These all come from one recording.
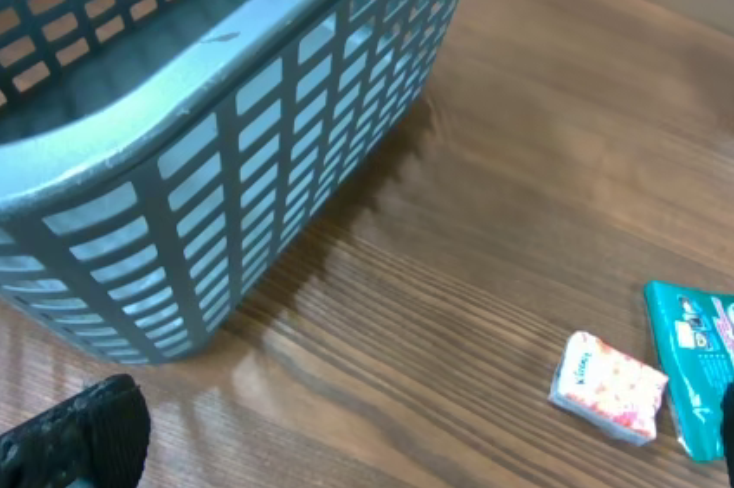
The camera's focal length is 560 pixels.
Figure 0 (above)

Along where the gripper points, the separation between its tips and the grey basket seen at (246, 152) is 136 millimeters.
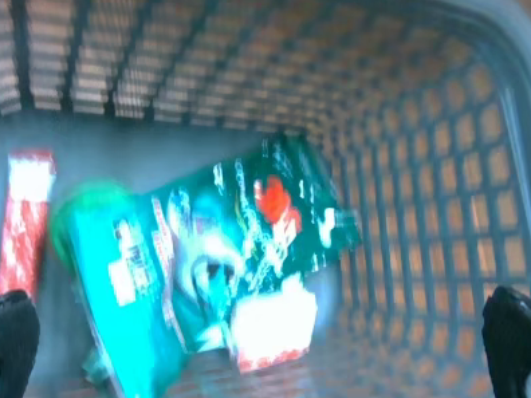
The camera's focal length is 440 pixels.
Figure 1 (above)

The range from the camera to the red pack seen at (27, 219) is 343 millimeters.
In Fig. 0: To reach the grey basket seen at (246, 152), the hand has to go left.
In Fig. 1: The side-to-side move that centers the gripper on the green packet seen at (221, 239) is 37 millimeters left.
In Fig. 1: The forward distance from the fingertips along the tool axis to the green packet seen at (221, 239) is 252 millimeters.
